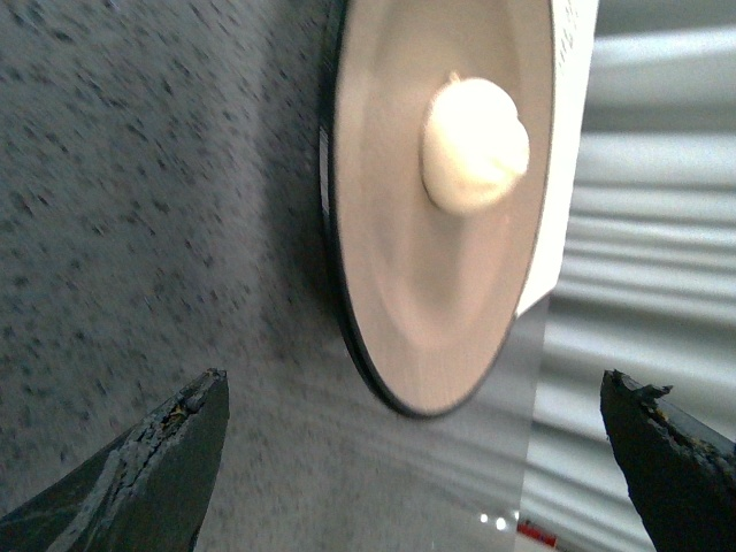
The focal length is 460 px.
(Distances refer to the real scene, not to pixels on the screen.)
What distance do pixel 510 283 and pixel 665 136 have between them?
1.354 feet

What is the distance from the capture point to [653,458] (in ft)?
0.272

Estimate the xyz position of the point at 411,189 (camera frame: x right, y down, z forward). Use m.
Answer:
(0.019, -0.042, 0.208)

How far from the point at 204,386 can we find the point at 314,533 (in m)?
0.167

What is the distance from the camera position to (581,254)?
0.613 m

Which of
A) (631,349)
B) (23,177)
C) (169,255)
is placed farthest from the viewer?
(631,349)

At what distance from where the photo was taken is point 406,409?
0.164m

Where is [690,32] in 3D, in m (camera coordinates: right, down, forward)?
(0.364, -0.281, 0.513)

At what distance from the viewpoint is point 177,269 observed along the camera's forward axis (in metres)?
0.137

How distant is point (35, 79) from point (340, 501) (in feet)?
0.719

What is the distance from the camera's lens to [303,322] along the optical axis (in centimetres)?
19.0

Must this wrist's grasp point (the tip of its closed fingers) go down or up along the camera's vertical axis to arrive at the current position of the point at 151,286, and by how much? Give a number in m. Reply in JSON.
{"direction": "up", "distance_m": 0.021}

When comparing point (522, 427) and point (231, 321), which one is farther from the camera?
point (522, 427)

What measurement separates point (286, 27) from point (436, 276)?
0.134 m

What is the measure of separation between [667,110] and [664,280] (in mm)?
205

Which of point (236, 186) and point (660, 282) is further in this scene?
point (660, 282)

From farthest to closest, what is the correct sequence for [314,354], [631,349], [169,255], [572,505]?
[572,505] > [631,349] > [314,354] > [169,255]

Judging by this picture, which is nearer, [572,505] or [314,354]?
[314,354]

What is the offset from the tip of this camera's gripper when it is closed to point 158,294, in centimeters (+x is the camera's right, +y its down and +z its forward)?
(-6.9, -1.9, 3.3)

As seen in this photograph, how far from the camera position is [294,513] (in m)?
0.205

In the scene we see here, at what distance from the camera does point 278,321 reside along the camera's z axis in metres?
0.178

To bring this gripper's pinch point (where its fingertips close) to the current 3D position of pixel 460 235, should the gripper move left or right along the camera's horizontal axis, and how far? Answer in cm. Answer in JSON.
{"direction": "right", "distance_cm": 4.4}

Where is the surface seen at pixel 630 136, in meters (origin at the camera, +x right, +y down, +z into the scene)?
(0.326, -0.181, 0.565)

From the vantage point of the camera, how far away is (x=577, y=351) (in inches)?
24.96

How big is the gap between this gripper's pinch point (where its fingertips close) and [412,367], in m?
0.085

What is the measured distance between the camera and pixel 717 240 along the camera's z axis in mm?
514

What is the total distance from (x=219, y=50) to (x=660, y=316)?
24.13 inches
